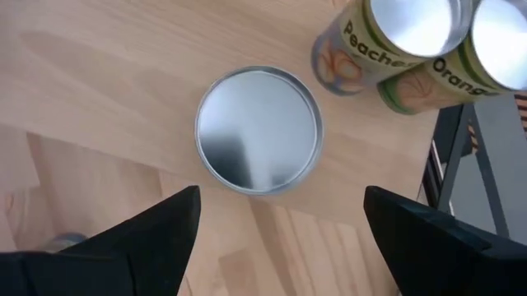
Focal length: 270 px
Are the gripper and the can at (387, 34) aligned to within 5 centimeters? No.
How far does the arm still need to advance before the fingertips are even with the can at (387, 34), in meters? Approximately 0.079 meters.
